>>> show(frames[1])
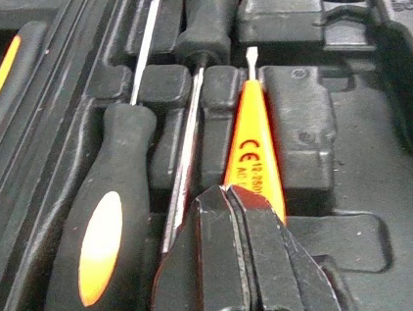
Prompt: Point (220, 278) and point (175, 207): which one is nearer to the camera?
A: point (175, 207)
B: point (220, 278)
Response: B: point (220, 278)

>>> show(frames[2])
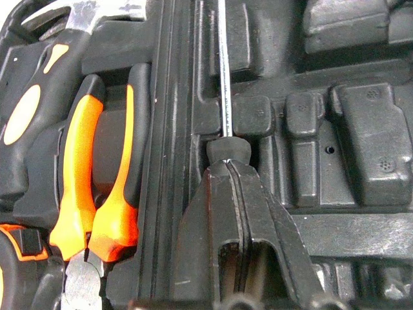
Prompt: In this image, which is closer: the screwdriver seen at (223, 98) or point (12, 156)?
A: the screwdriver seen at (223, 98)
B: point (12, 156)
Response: A: the screwdriver seen at (223, 98)

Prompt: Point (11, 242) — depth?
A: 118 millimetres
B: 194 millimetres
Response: A: 118 millimetres

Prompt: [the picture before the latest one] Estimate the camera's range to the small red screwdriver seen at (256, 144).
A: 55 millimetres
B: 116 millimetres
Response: B: 116 millimetres

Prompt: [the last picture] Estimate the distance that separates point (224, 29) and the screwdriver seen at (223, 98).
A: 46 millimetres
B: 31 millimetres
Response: B: 31 millimetres

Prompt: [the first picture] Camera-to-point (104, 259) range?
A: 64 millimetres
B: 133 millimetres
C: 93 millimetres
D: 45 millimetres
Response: C: 93 millimetres

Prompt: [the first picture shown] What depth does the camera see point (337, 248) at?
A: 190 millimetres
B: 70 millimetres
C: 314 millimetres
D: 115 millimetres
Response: D: 115 millimetres

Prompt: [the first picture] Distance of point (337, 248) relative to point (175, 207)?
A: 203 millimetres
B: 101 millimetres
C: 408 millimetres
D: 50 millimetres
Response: D: 50 millimetres

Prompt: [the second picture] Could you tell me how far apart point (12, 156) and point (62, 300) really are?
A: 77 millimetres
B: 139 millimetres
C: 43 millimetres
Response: A: 77 millimetres

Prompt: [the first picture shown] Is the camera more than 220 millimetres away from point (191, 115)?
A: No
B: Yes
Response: A: No

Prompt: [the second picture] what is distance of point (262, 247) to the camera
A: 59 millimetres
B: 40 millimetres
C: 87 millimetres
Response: A: 59 millimetres

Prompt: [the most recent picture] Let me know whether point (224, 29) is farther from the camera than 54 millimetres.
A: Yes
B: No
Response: A: Yes

